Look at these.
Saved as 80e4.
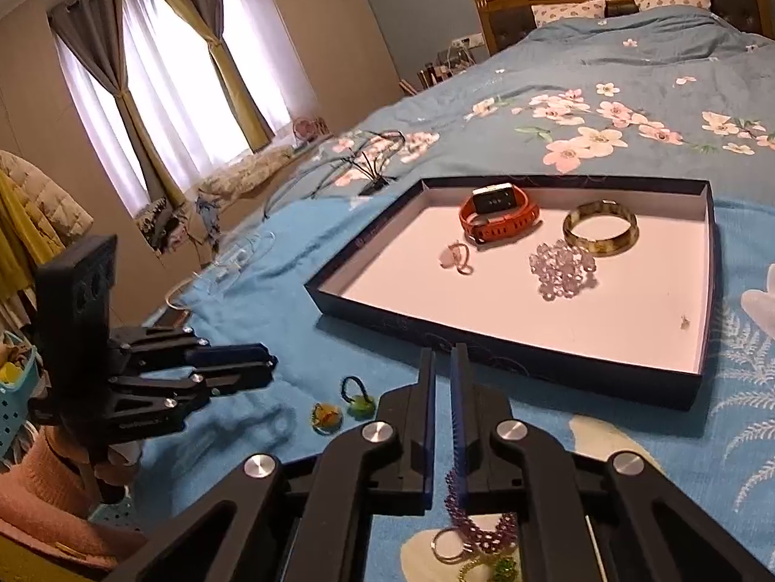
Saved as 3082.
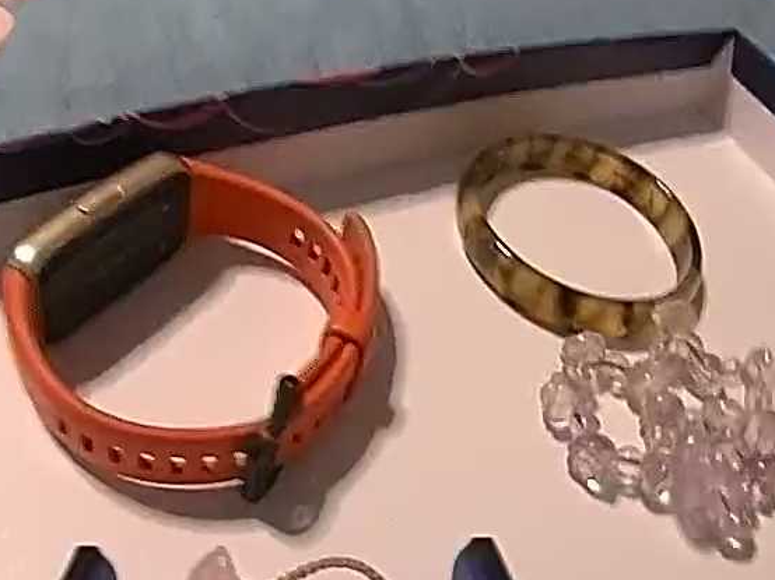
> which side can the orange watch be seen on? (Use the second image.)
left
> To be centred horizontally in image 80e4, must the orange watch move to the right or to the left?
left
